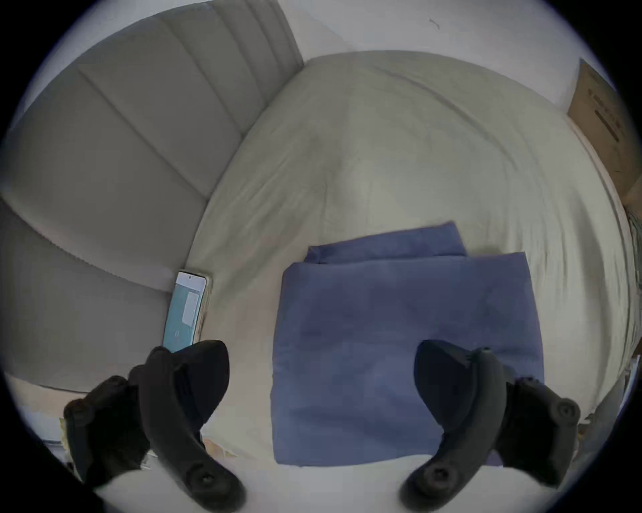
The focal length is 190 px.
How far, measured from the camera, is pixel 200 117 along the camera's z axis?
8.57 inches

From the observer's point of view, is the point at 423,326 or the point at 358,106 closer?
the point at 423,326

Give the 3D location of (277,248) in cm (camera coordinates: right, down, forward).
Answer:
(-4.8, -1.0, 20.4)

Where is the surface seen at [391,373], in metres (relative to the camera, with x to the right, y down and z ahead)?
(0.057, 0.095, 0.130)

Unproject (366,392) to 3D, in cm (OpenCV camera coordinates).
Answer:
(3.8, 11.1, 12.9)

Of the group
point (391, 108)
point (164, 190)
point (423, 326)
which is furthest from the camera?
point (391, 108)

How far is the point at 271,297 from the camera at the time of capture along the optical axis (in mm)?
186

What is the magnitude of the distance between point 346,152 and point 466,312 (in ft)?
0.77

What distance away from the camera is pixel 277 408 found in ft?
0.46

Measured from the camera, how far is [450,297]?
0.14m

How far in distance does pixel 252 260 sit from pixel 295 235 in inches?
2.27

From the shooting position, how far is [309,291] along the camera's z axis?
173mm

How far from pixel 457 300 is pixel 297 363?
0.502 ft

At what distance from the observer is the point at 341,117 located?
0.26 m

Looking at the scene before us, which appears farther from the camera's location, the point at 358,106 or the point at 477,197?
the point at 358,106

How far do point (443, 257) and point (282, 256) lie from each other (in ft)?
0.53

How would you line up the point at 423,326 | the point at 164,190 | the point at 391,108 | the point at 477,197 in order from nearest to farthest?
the point at 423,326
the point at 477,197
the point at 164,190
the point at 391,108

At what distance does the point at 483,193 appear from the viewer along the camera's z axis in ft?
0.53

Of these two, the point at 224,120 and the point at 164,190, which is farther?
the point at 224,120

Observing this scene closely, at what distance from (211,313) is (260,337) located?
0.07m

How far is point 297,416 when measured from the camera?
0.442 feet

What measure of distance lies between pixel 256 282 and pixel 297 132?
25.2cm

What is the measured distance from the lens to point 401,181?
0.635 feet
